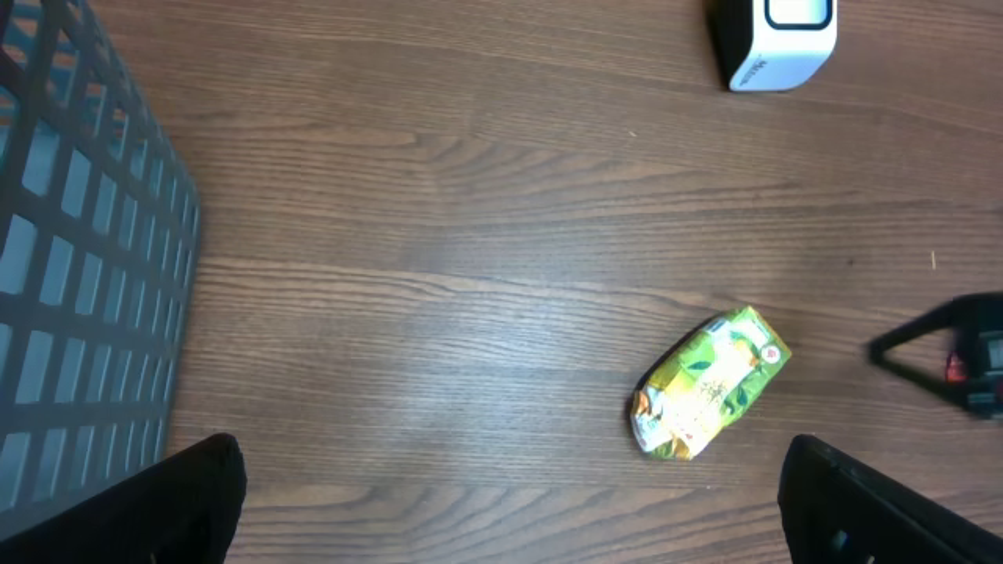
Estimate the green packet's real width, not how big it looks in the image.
0.067 m
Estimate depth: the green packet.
0.388 m
